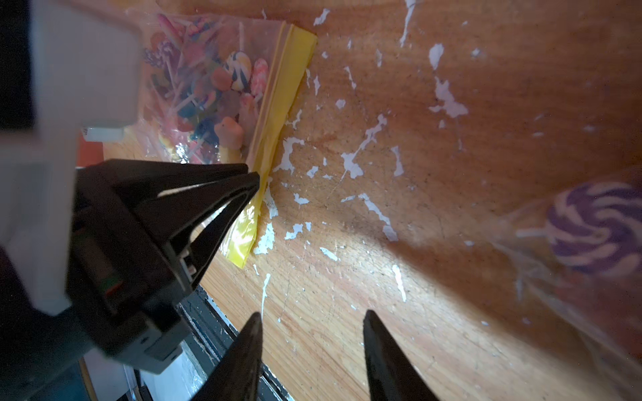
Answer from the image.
(1) Does the ziploc bag at (569, 240) lie on the left-hand or right-hand side of the gripper?
Solution: Right!
(2) Is moving up or moving down in the wrist cam view what aims the gripper at the ziploc bag at (569, 240)?
Solution: Should be up.
